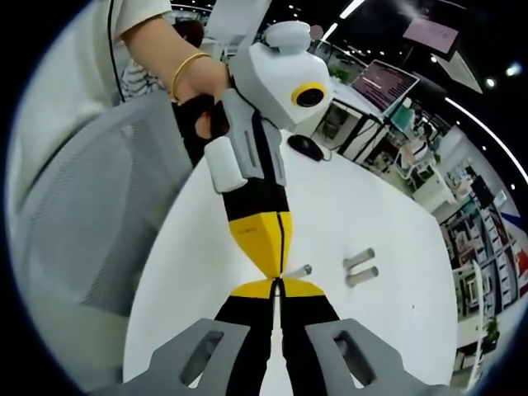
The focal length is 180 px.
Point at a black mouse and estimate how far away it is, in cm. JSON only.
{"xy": [301, 143], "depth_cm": 44.7}
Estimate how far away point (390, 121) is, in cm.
136.6
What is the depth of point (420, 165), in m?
2.52
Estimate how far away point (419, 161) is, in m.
1.58
